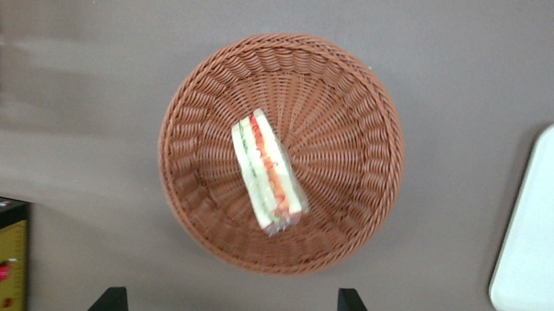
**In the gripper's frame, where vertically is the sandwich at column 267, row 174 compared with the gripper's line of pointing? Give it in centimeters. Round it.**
Up 2cm.

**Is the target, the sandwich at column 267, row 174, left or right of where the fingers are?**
Right.

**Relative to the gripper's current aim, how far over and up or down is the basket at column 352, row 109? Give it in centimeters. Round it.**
Right 13cm and up 9cm.

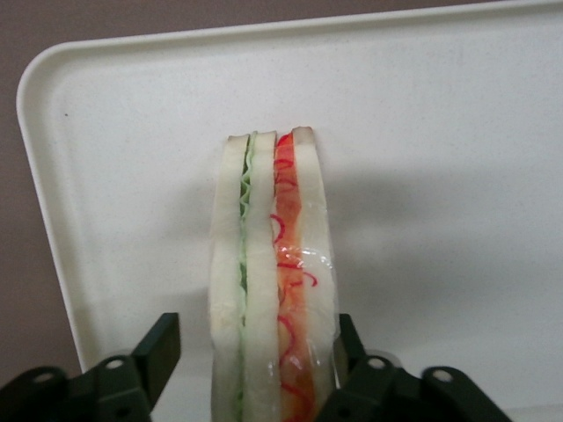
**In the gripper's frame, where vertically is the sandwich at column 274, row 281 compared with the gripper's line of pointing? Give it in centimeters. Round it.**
Up 3cm.

